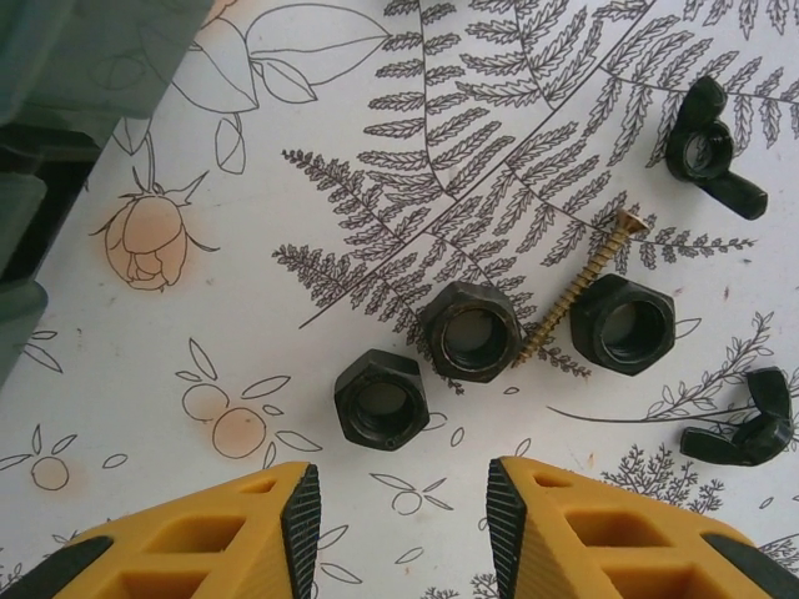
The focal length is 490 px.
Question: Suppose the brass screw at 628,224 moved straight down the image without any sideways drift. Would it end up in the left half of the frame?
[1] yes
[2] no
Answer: 2

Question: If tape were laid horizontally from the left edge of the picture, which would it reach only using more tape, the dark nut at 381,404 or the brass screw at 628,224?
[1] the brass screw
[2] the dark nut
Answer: 1

